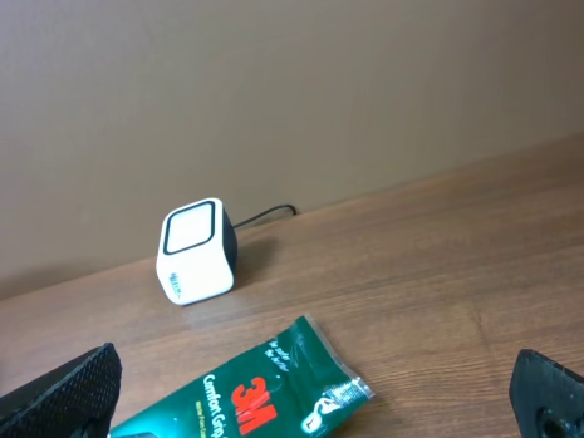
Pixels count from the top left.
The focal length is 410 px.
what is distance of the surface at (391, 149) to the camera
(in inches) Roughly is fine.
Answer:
23 inches
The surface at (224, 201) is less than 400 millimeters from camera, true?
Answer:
No
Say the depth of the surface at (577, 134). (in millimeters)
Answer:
556 millimeters
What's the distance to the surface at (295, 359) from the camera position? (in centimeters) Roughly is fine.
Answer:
35 centimeters
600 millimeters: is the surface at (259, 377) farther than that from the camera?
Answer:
No
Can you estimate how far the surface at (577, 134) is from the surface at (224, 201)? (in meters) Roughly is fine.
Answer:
0.53 meters
